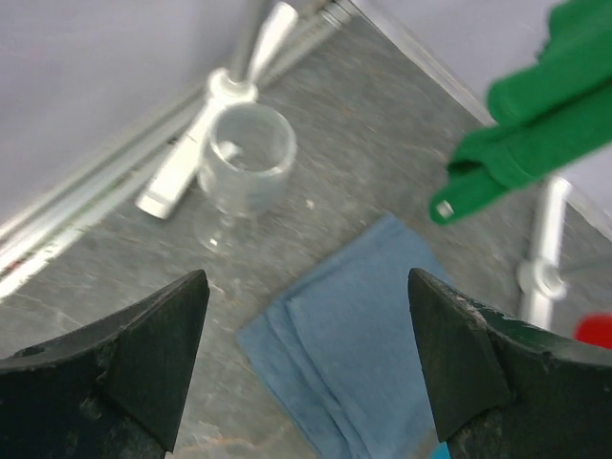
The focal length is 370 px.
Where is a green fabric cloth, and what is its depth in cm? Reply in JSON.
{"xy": [535, 124], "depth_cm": 27.9}
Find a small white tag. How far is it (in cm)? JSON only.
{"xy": [445, 207], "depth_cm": 38.0}
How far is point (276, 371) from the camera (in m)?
0.367
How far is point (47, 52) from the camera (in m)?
0.286
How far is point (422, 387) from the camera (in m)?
0.395
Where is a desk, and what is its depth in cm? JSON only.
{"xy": [373, 105], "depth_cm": 53.9}
